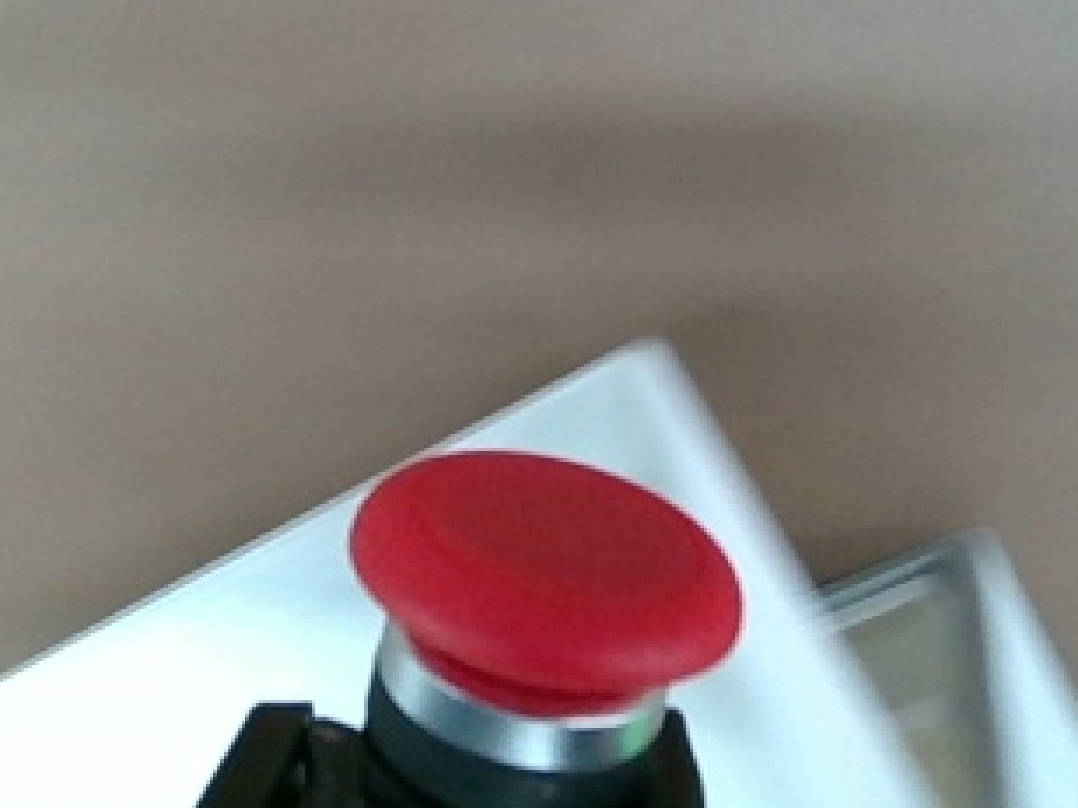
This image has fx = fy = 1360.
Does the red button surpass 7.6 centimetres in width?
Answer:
no
